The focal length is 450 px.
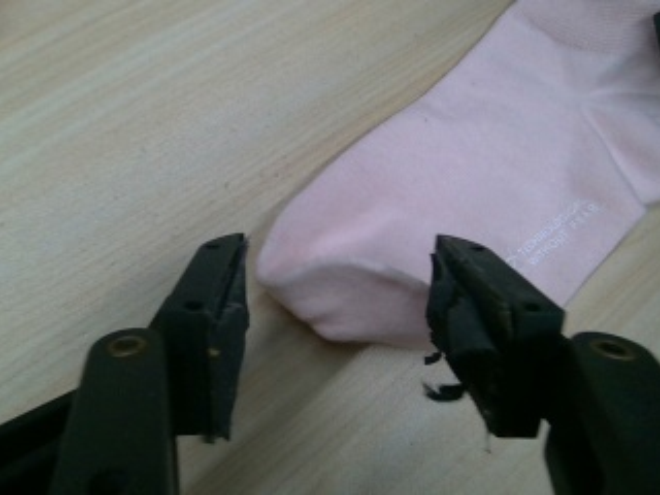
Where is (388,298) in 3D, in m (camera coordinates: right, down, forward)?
(0.013, 0.012, 0.103)

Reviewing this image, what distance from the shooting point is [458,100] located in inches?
6.29

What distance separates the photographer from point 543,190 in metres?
0.156

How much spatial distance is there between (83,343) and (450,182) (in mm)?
118

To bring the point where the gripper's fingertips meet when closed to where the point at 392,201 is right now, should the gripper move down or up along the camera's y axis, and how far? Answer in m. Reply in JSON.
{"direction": "up", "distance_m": 0.021}

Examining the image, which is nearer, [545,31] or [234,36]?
[234,36]

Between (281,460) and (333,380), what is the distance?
0.025m

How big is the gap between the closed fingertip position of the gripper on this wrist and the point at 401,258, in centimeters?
1.8

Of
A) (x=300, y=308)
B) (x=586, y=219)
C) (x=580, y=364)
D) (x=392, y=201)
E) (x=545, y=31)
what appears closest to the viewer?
(x=580, y=364)

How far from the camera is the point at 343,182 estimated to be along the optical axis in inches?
5.44

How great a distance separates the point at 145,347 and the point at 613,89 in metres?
0.189

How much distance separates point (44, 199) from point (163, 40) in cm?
6.3

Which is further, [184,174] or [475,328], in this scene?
[184,174]

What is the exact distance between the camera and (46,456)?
0.060m

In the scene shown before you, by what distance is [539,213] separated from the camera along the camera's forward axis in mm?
154

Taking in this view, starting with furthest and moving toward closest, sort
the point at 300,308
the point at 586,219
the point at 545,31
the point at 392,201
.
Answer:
the point at 545,31
the point at 586,219
the point at 392,201
the point at 300,308

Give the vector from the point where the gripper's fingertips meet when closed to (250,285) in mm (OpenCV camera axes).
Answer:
(-25, 3, 12)

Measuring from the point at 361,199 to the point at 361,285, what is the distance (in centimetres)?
3.7

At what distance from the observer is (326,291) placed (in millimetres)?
101

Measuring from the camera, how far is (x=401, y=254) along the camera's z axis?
0.119 m

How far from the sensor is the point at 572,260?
153mm

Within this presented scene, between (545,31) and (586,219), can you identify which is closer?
(586,219)

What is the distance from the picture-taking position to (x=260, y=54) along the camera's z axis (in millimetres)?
148

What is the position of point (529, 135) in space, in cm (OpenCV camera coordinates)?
(6.9, -3.9, 16.0)

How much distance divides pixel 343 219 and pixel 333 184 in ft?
0.071

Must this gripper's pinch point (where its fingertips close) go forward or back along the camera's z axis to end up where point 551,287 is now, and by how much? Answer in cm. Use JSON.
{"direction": "forward", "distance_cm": 3.5}

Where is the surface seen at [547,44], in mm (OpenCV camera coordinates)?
(83, -78, 175)
